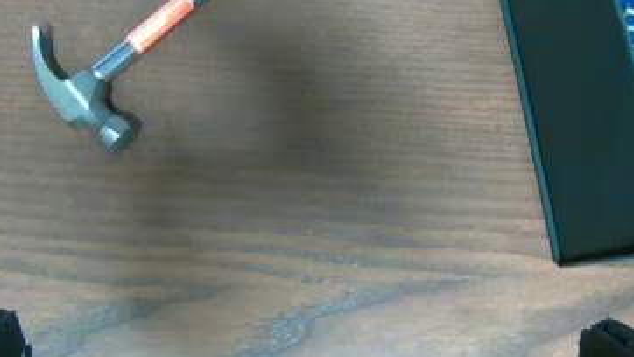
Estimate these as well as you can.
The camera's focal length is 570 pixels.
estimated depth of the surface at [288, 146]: 26.0 centimetres
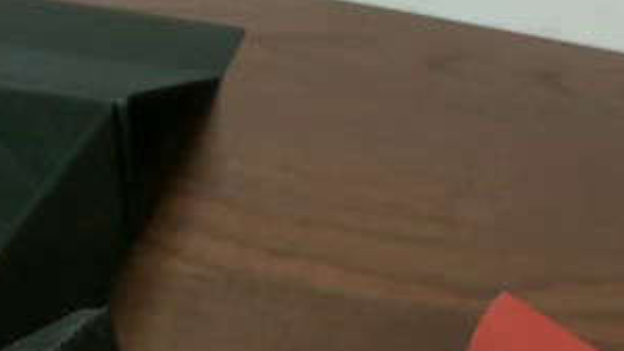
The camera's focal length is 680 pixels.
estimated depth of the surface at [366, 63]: 51.8 centimetres
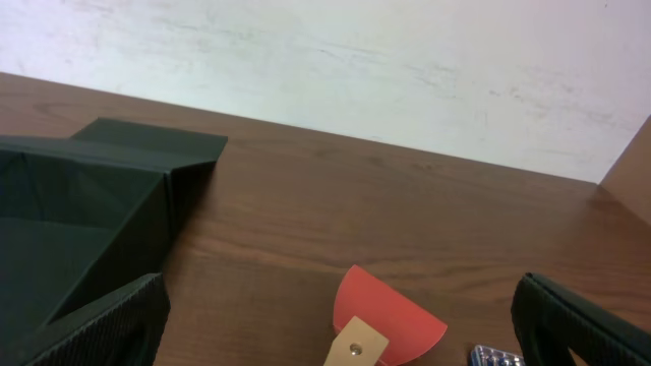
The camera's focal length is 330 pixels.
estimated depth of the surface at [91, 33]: 54.0 centimetres
